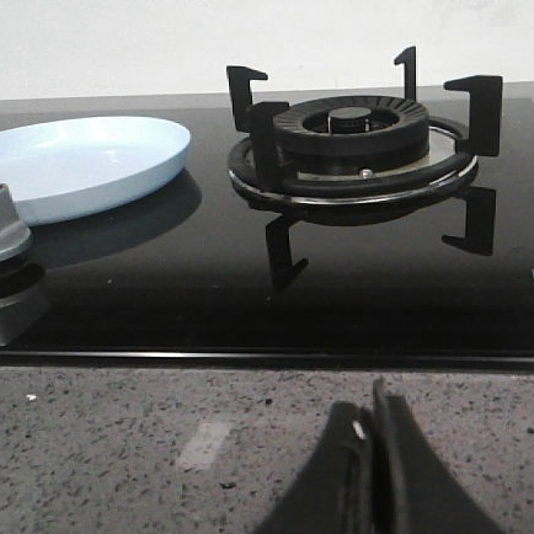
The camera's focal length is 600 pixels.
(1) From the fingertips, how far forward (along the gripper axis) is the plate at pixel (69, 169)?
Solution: 34.0 cm from the fingertips.
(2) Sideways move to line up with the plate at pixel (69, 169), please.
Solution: For the plate at pixel (69, 169): 21.4 cm to the left.
